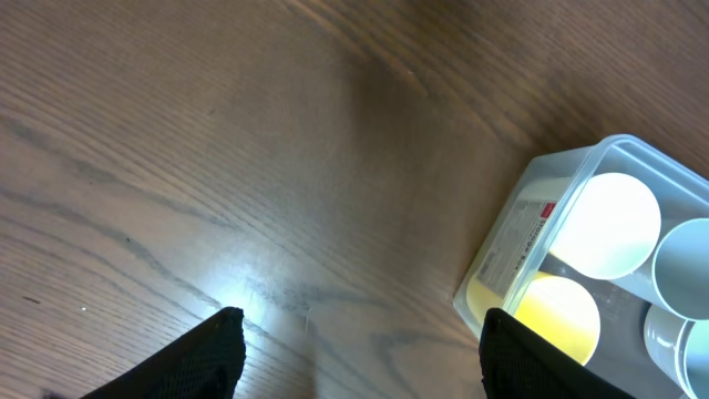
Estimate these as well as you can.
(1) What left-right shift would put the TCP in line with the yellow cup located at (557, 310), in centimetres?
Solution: Right: 14 centimetres.
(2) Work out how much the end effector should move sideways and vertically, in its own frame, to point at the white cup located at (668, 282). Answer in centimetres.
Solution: Right: 23 centimetres and down: 10 centimetres.
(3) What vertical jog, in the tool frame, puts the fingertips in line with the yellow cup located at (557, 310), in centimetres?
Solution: Down: 11 centimetres.
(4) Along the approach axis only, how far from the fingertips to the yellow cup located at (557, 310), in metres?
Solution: Roughly 0.12 metres.
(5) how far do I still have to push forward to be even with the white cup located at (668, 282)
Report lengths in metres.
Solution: Roughly 0.14 metres.
